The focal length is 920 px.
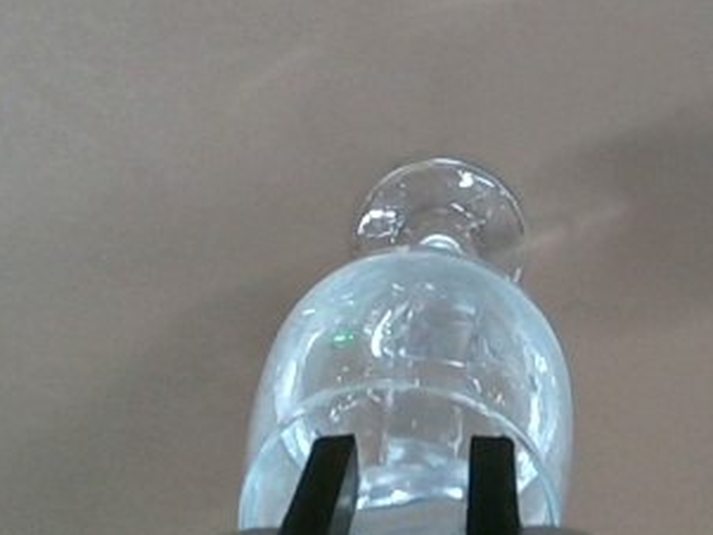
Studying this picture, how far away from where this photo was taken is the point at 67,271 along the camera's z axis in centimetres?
40.0

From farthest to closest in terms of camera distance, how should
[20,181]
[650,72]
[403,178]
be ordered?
[20,181] → [403,178] → [650,72]

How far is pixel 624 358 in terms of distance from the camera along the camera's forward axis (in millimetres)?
378

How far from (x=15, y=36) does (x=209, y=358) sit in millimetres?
152

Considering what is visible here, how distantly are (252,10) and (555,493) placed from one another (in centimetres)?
23.9

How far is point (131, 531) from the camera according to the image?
1.425 feet

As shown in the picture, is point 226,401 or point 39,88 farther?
point 226,401

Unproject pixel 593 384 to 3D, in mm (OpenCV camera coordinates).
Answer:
(100, 49, 384)

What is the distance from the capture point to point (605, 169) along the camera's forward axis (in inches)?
13.97

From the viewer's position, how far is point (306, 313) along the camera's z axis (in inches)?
7.48

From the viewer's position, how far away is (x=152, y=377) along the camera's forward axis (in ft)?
1.343

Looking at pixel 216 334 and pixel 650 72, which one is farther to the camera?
pixel 216 334

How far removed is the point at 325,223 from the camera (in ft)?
1.239

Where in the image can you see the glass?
[425, 334]

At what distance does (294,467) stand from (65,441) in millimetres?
272

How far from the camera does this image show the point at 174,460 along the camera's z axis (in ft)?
1.379

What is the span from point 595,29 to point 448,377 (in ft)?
0.687

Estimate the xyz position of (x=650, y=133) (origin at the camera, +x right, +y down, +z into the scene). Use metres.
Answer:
(0.116, -0.052, 0.348)
